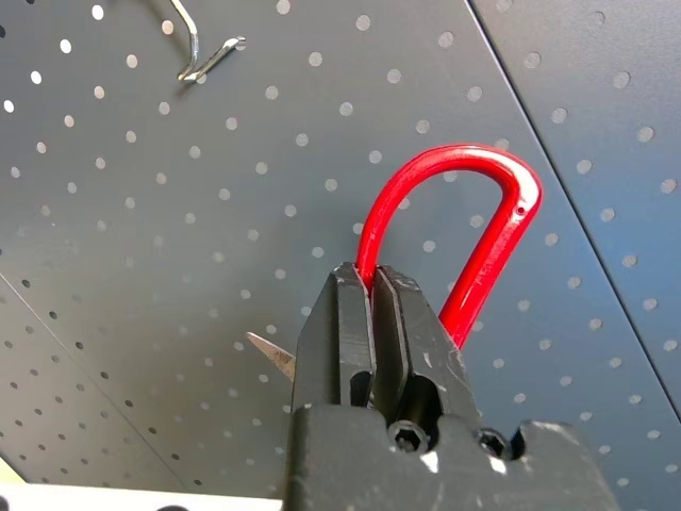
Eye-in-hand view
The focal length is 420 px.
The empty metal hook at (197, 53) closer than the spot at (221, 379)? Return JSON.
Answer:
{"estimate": true}
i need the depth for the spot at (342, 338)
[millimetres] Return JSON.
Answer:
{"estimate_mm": 85}
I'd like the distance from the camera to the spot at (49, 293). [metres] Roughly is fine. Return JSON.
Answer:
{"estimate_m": 0.26}
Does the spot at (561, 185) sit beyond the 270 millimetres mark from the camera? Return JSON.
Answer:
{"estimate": false}
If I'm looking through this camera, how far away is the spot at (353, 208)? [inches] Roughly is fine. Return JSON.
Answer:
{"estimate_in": 8}
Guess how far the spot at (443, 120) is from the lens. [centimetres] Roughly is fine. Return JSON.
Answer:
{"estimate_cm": 17}
